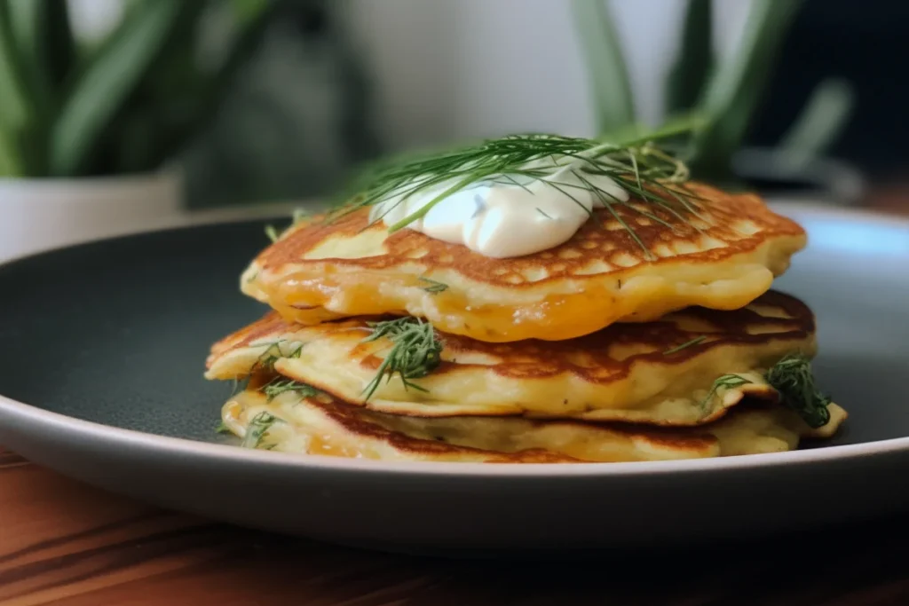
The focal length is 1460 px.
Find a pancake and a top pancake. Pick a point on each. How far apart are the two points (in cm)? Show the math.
Pancake: pixel (499, 436), depth: about 24.8 cm
Top pancake: pixel (541, 279), depth: about 24.8 cm
Difference across the image: about 2.7 cm
Depth difference = 24.8 - 24.8 = 0.0 cm
Straight-line distance = sqrt(difference across the image^2 + depth difference^2) = sqrt(2.7^2 + 0.0^2) = 2.7 cm
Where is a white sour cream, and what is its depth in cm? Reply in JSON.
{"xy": [504, 213], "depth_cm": 25.3}
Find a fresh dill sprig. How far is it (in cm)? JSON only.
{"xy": [543, 169], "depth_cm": 27.1}
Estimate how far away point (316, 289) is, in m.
0.26
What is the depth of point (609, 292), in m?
0.25
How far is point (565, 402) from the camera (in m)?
0.24
